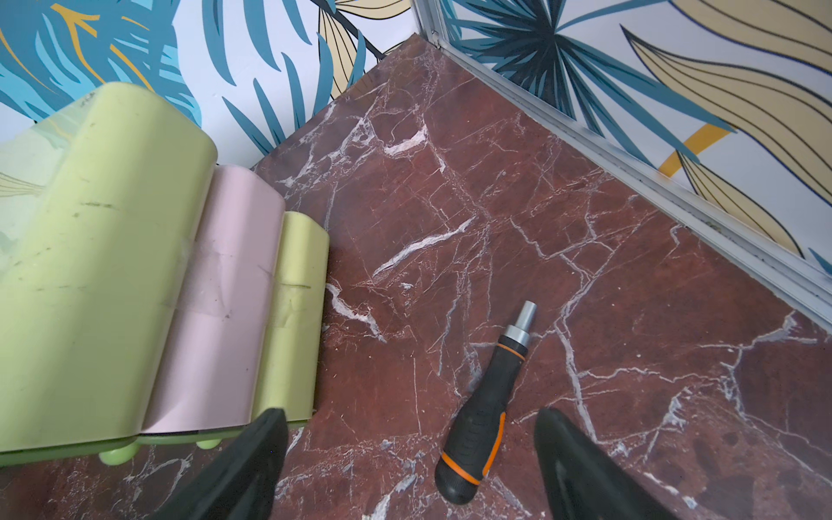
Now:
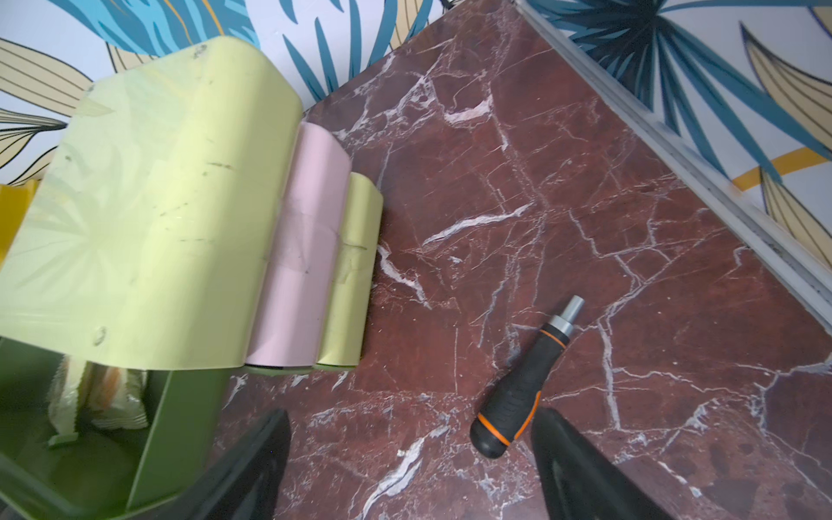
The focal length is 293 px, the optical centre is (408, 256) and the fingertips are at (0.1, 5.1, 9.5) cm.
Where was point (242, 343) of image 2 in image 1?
[133, 408]
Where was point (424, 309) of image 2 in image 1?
[379, 343]
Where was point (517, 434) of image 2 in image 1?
[486, 469]
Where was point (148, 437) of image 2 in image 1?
out of view
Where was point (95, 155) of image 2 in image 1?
out of view
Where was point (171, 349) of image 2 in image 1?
[13, 424]
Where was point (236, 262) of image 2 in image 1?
[125, 311]
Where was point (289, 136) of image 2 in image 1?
[197, 175]
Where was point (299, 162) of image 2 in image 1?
[216, 203]
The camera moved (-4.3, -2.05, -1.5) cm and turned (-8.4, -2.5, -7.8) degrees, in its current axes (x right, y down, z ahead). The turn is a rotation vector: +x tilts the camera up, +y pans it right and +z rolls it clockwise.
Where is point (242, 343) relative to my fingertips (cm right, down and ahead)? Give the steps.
Same point in image 1: (133, 408)
Lens distortion: small
With the camera's turn undone = (133, 408) rotated by (8.4, 2.5, 7.8) degrees = (156, 319)
Disparity in x = 156 - 242 = -86 px
Pixels from centre = 156 - 408 = -252 px
Depth = (focal length * move right - pixels from centre * move ahead) / disparity = (293 * (-4.3) - (-252) * (-1.5)) / (-86) = (-1259.9 - 378) / (-86) = -1637.9 / (-86) = 19.0 cm
Right of the camera ~ -10.8 cm
Down from the camera ~ 5.4 cm
From the fingertips = (right, down, depth) - fingertips = (-10.8, 5.4, 19.0) - (0.1, 5.1, 9.5) = (-10.9, 0.3, 9.5) cm
If I closed now, would that point be between the fingertips? no
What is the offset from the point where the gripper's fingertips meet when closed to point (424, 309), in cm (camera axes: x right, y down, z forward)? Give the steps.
Same point in image 1: (379, 343)
Lens distortion: small
With the camera's turn undone = (379, 343) rotated by (8.4, 2.5, 7.8) degrees = (384, 294)
Disparity in x = 384 - 424 = -40 px
Pixels from centre = 384 - 408 = -24 px
Depth = (focal length * move right - pixels from centre * move ahead) / disparity = (293 * (-4.3) - (-24) * (-1.5)) / (-40) = (-1259.9 - 36) / (-40) = -1295.9 / (-40) = 32.4 cm
Right of the camera ~ 1.8 cm
Down from the camera ~ 5.5 cm
From the fingertips = (right, down, depth) - fingertips = (1.8, 5.5, 32.4) - (0.1, 5.1, 9.5) = (1.7, 0.4, 22.9) cm
If I closed now, would that point be between the fingertips? no
